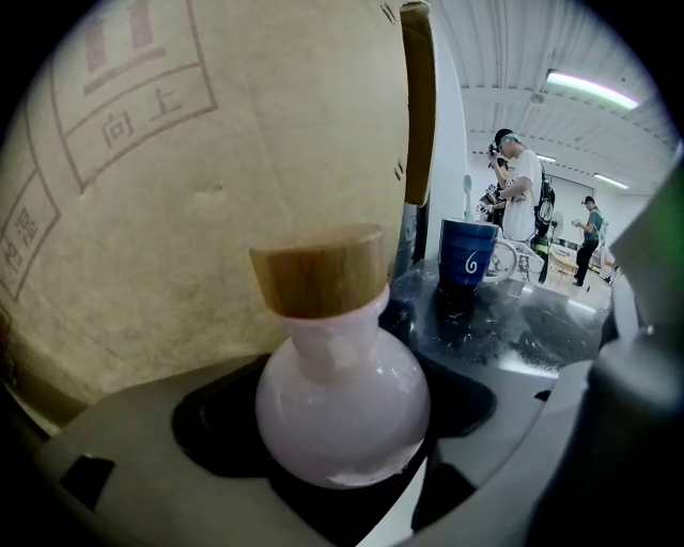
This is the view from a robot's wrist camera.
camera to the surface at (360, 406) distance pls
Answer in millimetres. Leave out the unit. 60
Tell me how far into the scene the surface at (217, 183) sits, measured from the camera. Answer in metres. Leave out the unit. 0.043
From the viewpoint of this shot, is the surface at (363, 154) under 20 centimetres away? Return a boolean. True
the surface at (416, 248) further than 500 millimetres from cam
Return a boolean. True
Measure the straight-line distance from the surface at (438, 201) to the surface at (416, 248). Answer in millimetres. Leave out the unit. 392
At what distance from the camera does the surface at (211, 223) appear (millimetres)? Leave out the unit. 47
